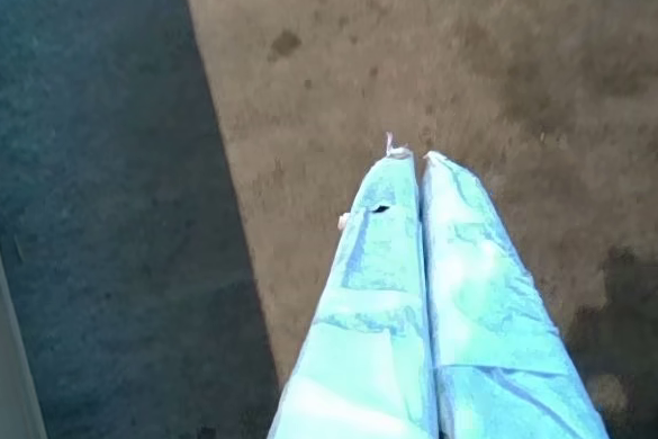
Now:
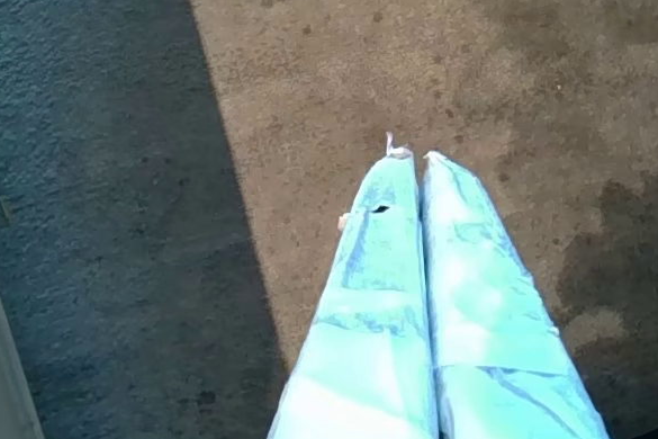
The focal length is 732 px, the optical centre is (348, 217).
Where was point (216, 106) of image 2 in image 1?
[223, 152]
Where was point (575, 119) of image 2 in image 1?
[558, 166]
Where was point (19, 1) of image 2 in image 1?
[43, 55]
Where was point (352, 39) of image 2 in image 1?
[350, 92]
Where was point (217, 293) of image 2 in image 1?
[220, 330]
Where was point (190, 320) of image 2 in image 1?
[193, 356]
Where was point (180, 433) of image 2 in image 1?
out of view
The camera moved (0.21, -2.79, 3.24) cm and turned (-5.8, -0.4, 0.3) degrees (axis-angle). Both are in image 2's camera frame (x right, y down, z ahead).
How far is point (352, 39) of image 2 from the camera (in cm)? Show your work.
In image 1: (350, 92)
Lens distortion: small
Corrected for the turn = (350, 92) rotated by (5.8, 0.4, -0.3) degrees = (354, 14)
Shift in y = 14 - 39 = -25 px
Pixels from centre = 14 - 217 = -203 px
Depth = (focal length * move down - pixels from centre * move ahead) / shift = (732 * (-2.79) - (-203) * 3.24) / (-25) = (-2042.28 - (-657.72)) / (-25) = -1384.56 / (-25) = 55.4 cm
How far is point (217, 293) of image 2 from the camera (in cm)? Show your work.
In image 1: (220, 330)
Lens distortion: small
Corrected for the turn = (220, 330) rotated by (5.8, 0.4, -0.3) degrees = (227, 256)
Shift in y = 256 - 293 = -37 px
Pixels from centre = 256 - 217 = 39 px
Depth = (focal length * move down - pixels from centre * move ahead) / shift = (732 * (-2.79) - 39 * 3.24) / (-37) = (-2042.28 - 126.36) / (-37) = -2168.64 / (-37) = 58.6 cm
